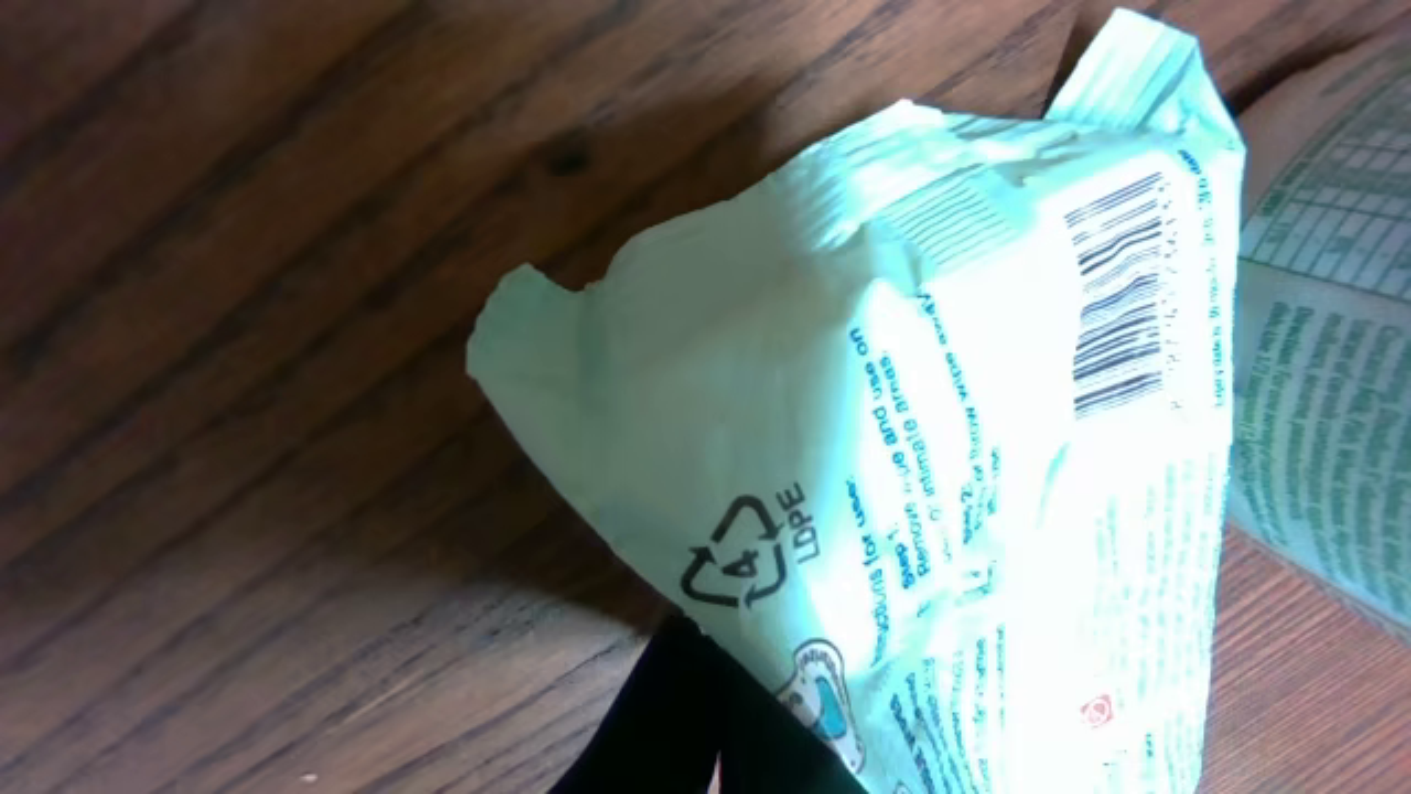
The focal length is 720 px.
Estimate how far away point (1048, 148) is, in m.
0.071
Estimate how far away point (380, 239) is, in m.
0.070
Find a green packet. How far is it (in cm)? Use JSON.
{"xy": [869, 404], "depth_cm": 5.9}
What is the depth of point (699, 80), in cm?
7.2
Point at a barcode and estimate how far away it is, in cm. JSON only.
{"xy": [1114, 223], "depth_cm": 6.7}
